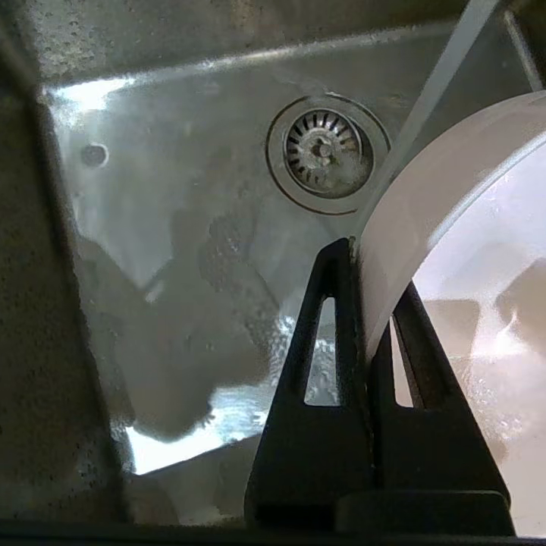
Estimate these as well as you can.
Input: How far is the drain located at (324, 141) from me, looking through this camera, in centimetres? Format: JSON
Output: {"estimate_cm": 44.6}
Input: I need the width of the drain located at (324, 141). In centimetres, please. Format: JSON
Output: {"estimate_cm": 9.8}
